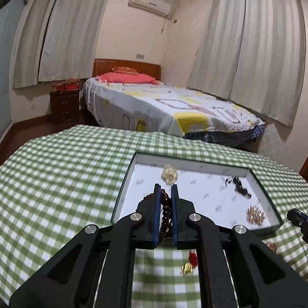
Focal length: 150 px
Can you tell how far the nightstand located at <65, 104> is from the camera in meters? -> 1.70
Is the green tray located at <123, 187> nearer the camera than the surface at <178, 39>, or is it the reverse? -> green tray located at <123, 187>
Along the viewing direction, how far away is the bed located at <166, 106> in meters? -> 0.71
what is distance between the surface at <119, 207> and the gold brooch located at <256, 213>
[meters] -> 0.28
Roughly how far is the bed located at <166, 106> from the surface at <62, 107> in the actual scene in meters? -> 1.73
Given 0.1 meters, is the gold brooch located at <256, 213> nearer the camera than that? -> No.
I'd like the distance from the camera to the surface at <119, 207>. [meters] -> 0.24
